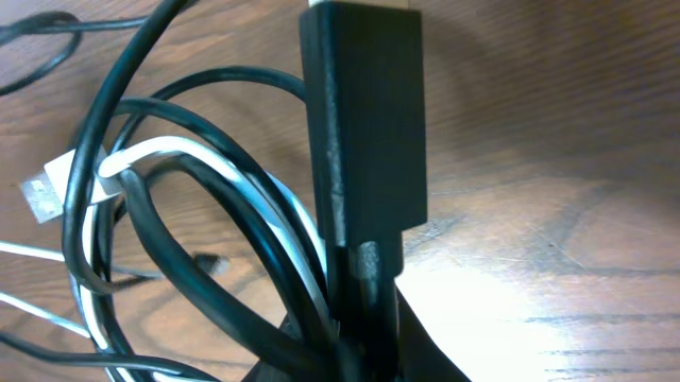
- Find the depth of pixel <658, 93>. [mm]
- 177 mm.
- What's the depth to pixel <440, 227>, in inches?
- 8.5 in.
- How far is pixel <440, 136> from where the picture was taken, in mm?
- 216 mm.
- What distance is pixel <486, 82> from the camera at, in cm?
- 20.7 cm.
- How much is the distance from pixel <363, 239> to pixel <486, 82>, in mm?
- 180 mm.
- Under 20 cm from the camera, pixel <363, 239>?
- Yes.
